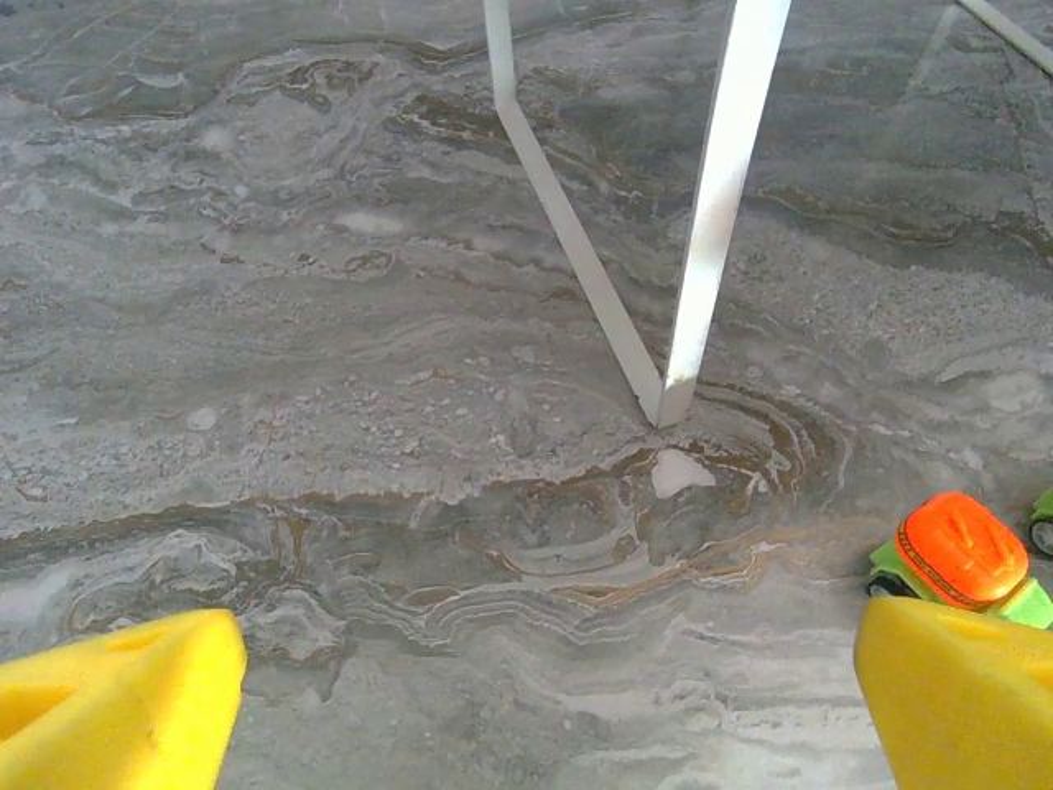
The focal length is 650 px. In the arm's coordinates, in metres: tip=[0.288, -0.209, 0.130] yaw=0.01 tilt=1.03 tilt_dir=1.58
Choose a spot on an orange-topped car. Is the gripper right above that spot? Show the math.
Orange-topped car: pixel (960, 552)
Going straight down, the gripper lands at: (543, 731)
Gap right in the image ~ 0.113 m
Gap up in the image ~ 0.040 m
Image right, in the arm's axes = (cos(yaw), sin(yaw)) = (cos(0.01), sin(0.01)) = (1.000, 0.010)
Image up, in the arm's axes = (-sin(yaw), cos(yaw)) = (-0.010, 1.000)
Move = gap right * image right + gap up * image up = 0.113 * (1.000, 0.010) + 0.040 * (-0.010, 1.000) = (0.113, 0.041) m
Goal = tip + move = (0.288, -0.209) + (0.113, 0.041) = (0.401, -0.168) m
Length of the move = sqrt(0.113**2 + 0.041**2) = 0.120 m
Lined up (within 0.02 m)? 0.120 >= 0.02, so no
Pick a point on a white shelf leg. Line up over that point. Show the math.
White shelf leg: pixel (719, 198)
Going straight down, the gripper lands at: (543, 731)
Gap right in the image ~ 0.040 m
Gap up in the image ~ 0.099 m
Image right, in the arm's axes = (cos(yaw), sin(yaw)) = (cos(0.01), sin(0.01)) = (1.000, 0.010)
Image up, in the arm's axes = (-sin(yaw), cos(yaw)) = (-0.010, 1.000)
Move = gap right * image right + gap up * image up = 0.040 * (1.000, 0.010) + 0.099 * (-0.010, 1.000) = (0.039, 0.099) m
Goal = tip + move = (0.288, -0.209) + (0.039, 0.099) = (0.327, -0.110) m
Length of the move = sqrt(0.039**2 + 0.099**2) = 0.106 m
Lined up to begin with (within 0.02 m)? 0.106 >= 0.02, so no
